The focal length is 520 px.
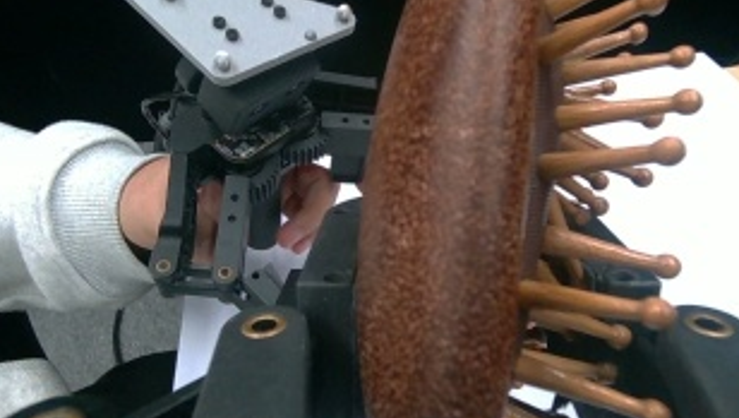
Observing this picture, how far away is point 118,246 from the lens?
28.8 cm

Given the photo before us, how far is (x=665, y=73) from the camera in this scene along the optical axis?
18.80 inches

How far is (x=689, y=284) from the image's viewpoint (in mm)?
317

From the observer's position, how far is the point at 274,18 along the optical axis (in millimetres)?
200

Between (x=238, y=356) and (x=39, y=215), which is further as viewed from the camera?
(x=39, y=215)

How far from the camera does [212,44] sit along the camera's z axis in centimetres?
19.1

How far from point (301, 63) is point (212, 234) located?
81 millimetres

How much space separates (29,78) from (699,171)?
102.5 cm

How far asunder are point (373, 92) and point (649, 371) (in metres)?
0.203

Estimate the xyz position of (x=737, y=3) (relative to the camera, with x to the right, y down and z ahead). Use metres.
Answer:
(0.829, -0.462, 1.101)

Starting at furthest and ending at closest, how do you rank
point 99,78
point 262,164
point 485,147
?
1. point 99,78
2. point 262,164
3. point 485,147

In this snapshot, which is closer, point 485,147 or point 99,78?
point 485,147

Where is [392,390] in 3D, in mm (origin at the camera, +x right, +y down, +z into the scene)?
(3, 20, 59)

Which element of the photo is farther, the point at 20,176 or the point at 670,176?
the point at 670,176

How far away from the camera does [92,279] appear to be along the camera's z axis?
301 millimetres

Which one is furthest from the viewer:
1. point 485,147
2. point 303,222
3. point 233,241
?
point 303,222

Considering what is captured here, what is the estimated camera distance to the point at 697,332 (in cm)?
6.5

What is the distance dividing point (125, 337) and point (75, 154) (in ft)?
3.810

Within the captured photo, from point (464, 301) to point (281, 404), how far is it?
23 millimetres

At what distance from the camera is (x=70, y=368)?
127.2 cm

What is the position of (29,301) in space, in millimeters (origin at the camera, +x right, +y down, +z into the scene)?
(-213, 58, 345)

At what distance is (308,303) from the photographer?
0.076 meters
